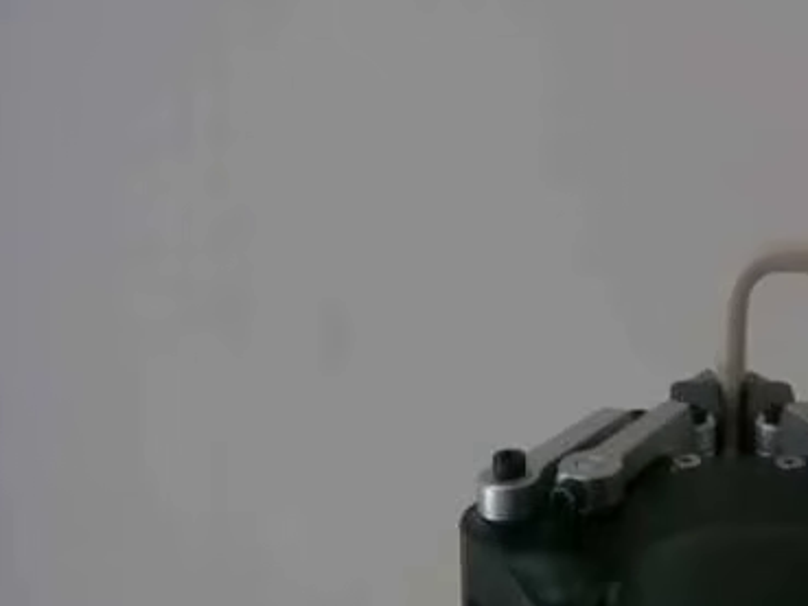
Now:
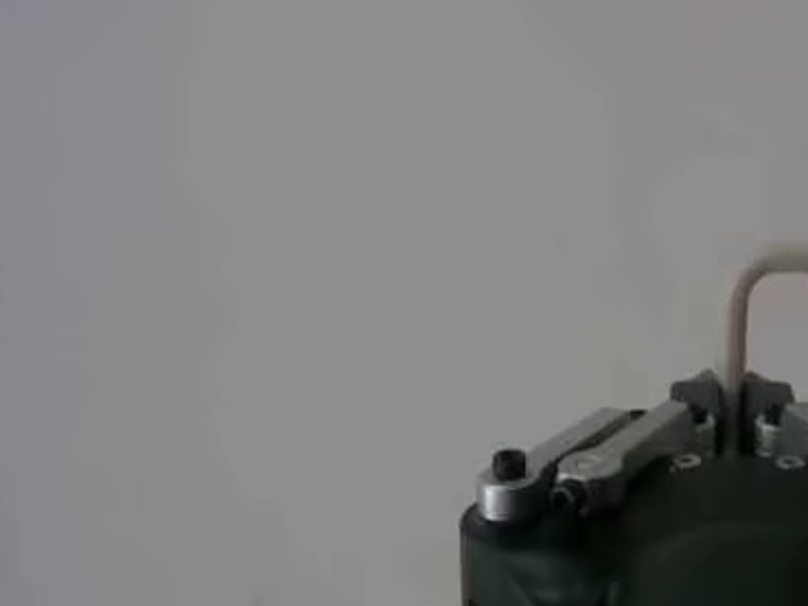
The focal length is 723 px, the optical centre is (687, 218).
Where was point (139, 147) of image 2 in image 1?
out of view
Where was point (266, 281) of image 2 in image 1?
[315, 37]
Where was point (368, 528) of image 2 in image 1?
[438, 280]
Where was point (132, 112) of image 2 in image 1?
out of view
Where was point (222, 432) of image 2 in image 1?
[284, 195]
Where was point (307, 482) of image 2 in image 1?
[373, 239]
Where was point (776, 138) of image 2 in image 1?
out of view
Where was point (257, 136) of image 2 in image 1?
out of view
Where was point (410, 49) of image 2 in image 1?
out of view
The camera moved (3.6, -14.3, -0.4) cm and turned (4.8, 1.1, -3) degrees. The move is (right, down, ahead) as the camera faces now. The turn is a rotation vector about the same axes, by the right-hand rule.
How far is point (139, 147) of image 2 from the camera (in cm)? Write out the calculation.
In image 1: out of view, so can't triangulate
Depth ≈ 51.6 cm
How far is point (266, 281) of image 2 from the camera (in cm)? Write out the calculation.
In image 1: (315, 37)
Lens distortion: small
Corrected for the turn = (315, 37) rotated by (-4.8, -1.1, 3) degrees = (313, 79)
Parallax in y = 79 − 281 = -202 px
Pixels from centre = 79 − 218 = -139 px
Depth = (focal length × move down − pixels from centre × move ahead) ÷ parallax = (723 × (-14.3) − (-139) × (-0.4)) ÷ (-202) = (-10338.9 − 55.6) ÷ (-202) = -10394.5 ÷ (-202) = 51.5 cm
